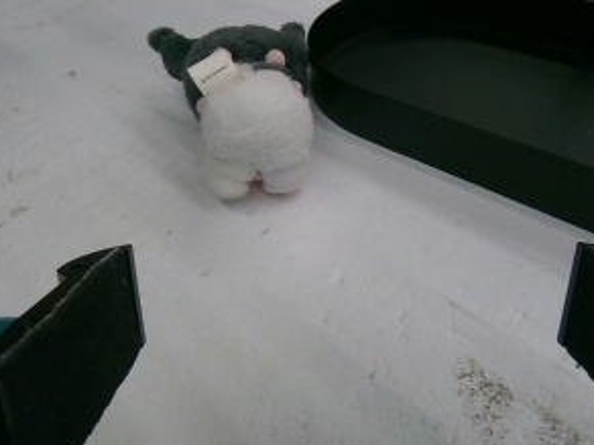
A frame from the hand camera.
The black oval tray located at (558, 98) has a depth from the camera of 25.3 cm.
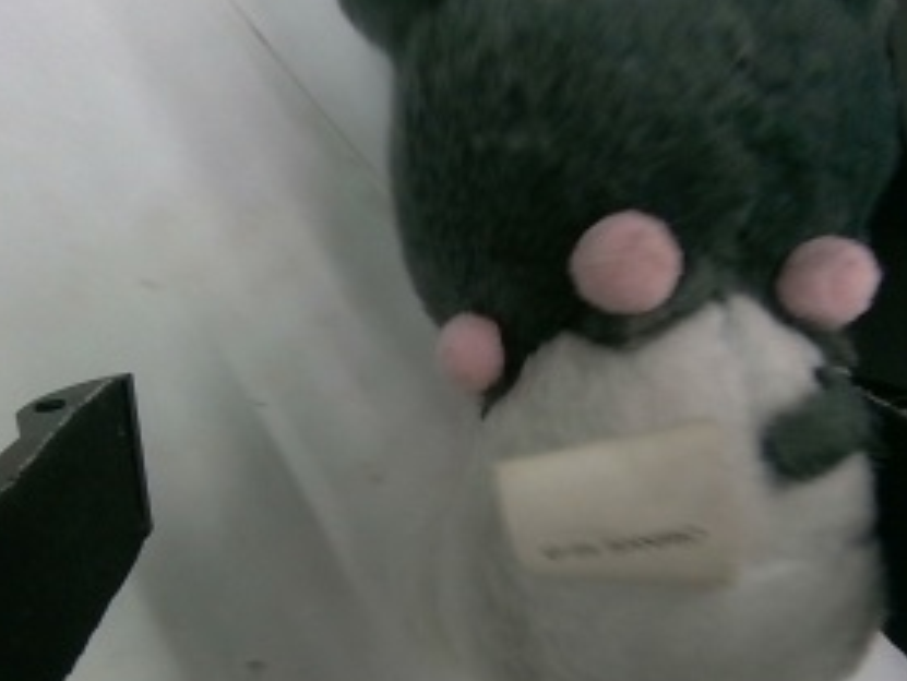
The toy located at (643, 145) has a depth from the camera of 7.1 cm.
